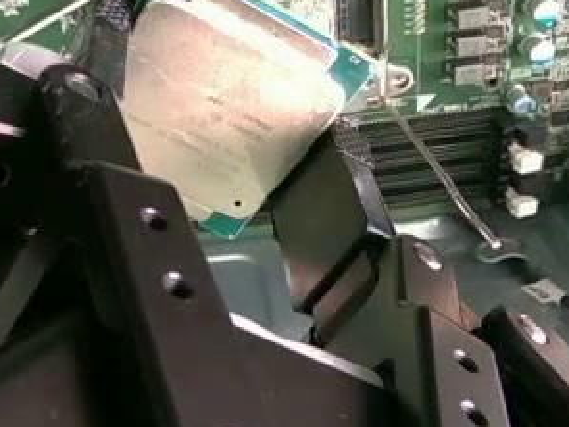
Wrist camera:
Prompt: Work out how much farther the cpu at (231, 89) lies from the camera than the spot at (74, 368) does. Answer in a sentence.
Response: The additional distance from the camera to the cpu at (231, 89), beyond the spot at (74, 368), is 7.2cm.

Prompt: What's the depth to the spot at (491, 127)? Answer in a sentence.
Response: The camera sees the spot at (491, 127) at a depth of 28.4cm.

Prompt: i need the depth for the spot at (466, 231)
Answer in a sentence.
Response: In this image, the depth of the spot at (466, 231) is roughly 31.0cm.

